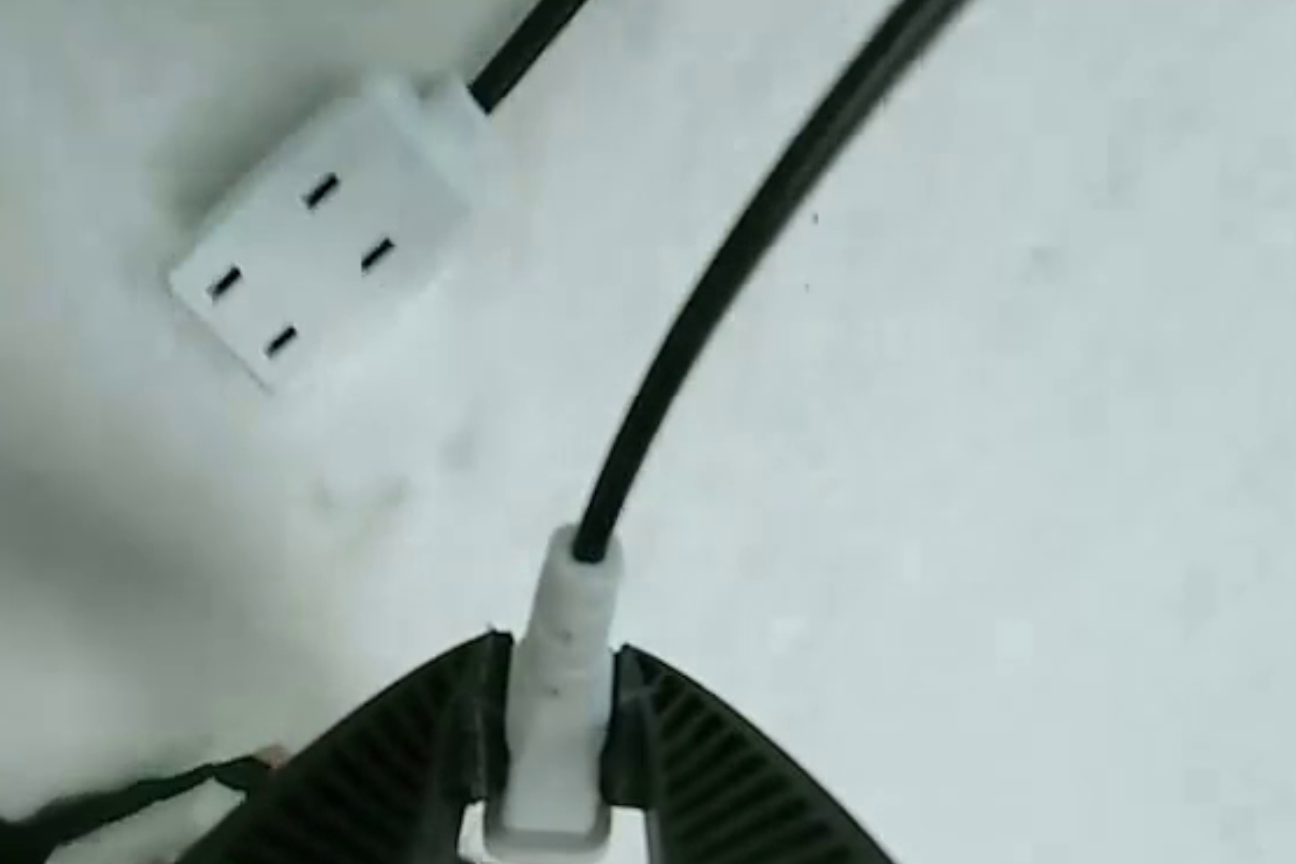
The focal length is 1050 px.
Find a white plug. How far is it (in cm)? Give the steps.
Location: (334, 231)
Edge pixels: (222, 338), (475, 100)
Apparent size = √((475 − 222)² + (338 − 100)²) = 347 px
Physical size ≈ 5.7 cm
Depth = focal length × physical size ÷ apparent size = 1050 × 5.7 ÷ 347 = 17.2 cm
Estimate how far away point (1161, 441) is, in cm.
19.7
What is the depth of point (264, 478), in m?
0.204
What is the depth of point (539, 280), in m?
0.186
